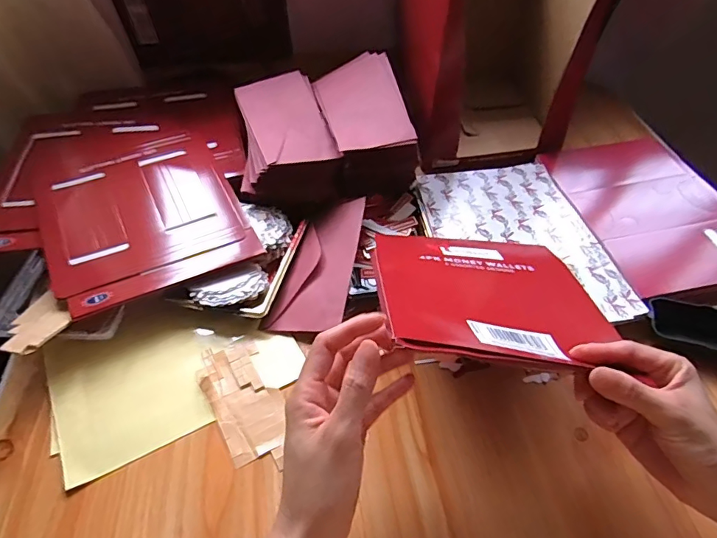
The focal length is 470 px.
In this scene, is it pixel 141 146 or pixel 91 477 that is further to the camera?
pixel 141 146

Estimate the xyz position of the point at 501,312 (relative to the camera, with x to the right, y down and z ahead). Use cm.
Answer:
(11.6, 3.6, 37.1)

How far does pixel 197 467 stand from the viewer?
15.54 inches

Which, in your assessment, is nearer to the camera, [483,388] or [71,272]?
[483,388]

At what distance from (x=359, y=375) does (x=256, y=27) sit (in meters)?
0.631

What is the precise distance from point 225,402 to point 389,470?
0.541ft

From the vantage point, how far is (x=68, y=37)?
689 millimetres

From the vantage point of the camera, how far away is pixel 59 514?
376 mm

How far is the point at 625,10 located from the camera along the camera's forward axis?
0.726m

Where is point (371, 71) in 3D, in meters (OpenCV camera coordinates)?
(0.018, -0.263, 0.646)

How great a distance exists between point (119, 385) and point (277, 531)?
264 mm

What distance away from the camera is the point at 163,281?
0.493 m

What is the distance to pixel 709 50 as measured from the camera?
3.905 feet

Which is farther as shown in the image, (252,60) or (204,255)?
(252,60)

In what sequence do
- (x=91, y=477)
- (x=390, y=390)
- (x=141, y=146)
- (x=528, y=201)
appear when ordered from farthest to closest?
(x=141, y=146)
(x=528, y=201)
(x=91, y=477)
(x=390, y=390)

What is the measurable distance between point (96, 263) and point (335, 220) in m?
0.261

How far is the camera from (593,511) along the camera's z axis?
0.350m

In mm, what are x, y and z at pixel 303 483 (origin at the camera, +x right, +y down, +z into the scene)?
(-31, 125, 265)

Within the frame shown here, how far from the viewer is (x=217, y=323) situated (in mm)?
488

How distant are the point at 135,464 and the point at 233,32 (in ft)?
2.023

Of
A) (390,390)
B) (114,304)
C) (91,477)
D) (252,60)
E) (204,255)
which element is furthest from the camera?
(252,60)

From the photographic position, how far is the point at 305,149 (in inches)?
22.40

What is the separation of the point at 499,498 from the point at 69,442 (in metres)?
0.373
